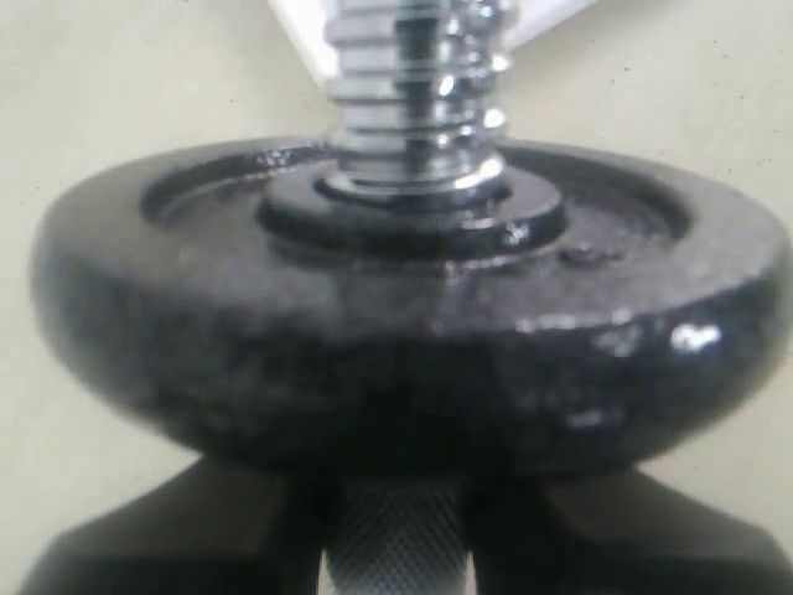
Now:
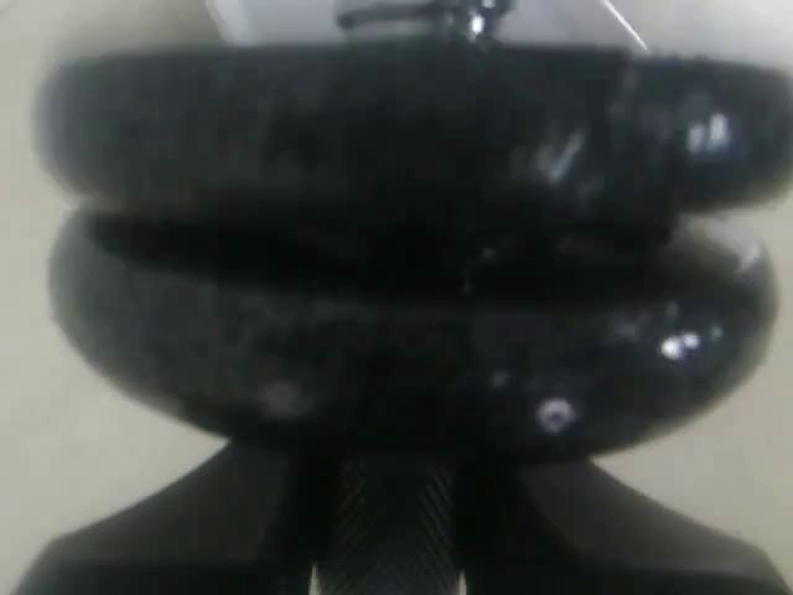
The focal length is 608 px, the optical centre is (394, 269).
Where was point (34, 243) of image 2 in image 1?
[54, 154]
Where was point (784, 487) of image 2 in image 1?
out of view
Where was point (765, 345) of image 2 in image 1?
out of view
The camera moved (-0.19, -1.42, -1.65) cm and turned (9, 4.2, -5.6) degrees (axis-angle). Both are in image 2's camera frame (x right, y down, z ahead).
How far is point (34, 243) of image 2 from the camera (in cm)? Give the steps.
In image 1: (54, 154)
Lens distortion: small
Without the rotation = (54, 154) rotated by (-9, -4.2, 5.6) degrees = (10, 213)
Disparity in y = 213 - 243 = -30 px
Pixels from centre = 213 - 269 = -56 px
Depth = (focal length * move down - pixels from centre * move ahead) / disparity = (608 * (-1.42) - (-56) * (-1.65)) / (-30) = (-863.36 - 92.4) / (-30) = -955.76 / (-30) = 31.9 cm
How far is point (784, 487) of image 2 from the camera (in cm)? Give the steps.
In image 1: out of view, so can't triangulate
Depth by eye: about 24.7 cm
